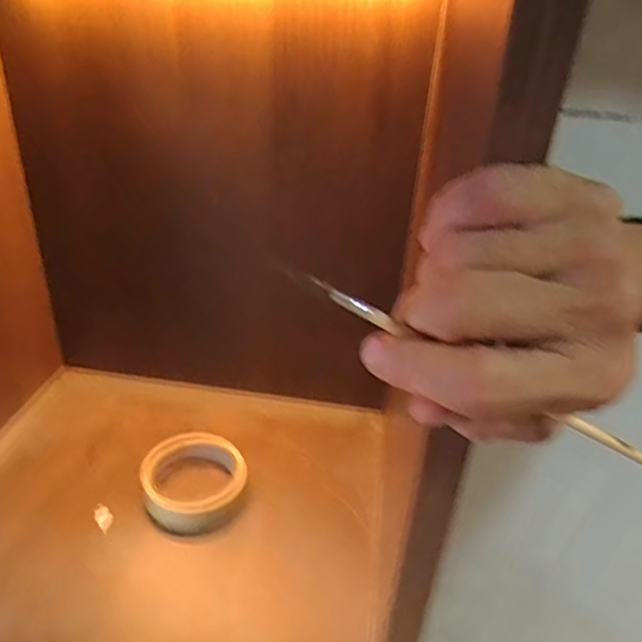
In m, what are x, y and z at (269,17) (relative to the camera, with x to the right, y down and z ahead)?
(-0.043, -0.257, 0.464)

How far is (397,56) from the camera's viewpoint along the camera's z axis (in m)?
0.462

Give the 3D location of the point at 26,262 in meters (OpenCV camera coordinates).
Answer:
(-0.320, -0.064, 0.594)

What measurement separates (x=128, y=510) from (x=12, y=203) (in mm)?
328

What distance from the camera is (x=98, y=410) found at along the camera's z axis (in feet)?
2.028

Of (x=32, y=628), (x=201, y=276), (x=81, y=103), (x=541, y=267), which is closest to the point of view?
(x=541, y=267)

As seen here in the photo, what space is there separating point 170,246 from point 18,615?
36.3cm

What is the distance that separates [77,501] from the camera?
0.509m

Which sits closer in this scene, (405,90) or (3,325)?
(405,90)

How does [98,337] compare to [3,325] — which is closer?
[3,325]

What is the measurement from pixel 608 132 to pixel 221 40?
368mm

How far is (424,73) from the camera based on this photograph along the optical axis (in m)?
0.462

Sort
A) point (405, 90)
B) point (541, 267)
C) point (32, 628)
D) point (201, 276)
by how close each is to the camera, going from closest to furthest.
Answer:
point (541, 267), point (32, 628), point (405, 90), point (201, 276)

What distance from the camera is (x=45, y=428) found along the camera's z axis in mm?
581

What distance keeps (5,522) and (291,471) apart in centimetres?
26.0

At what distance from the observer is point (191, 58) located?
48.9 cm

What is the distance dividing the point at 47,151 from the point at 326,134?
28.6 centimetres

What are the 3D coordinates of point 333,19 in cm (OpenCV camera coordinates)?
(1.1, -25.3, 46.0)

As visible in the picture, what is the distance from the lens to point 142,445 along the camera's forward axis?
0.580 m

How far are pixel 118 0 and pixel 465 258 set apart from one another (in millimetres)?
454

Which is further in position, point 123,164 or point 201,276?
point 201,276

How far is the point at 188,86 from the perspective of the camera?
503mm

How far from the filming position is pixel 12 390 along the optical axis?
0.601 metres
